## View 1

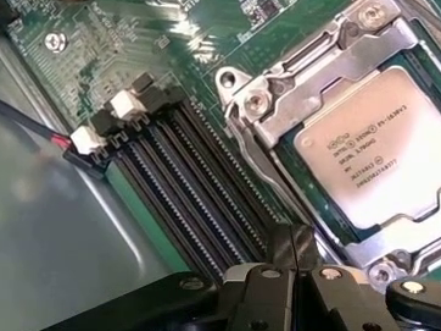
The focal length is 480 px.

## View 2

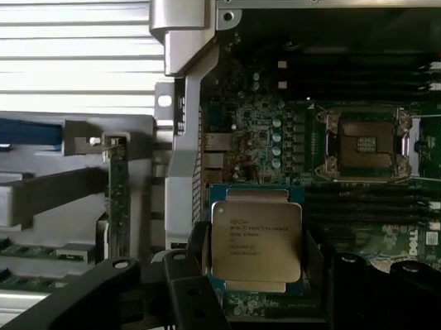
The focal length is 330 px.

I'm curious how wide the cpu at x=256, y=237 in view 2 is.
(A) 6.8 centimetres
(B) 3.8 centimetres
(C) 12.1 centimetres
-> (B) 3.8 centimetres
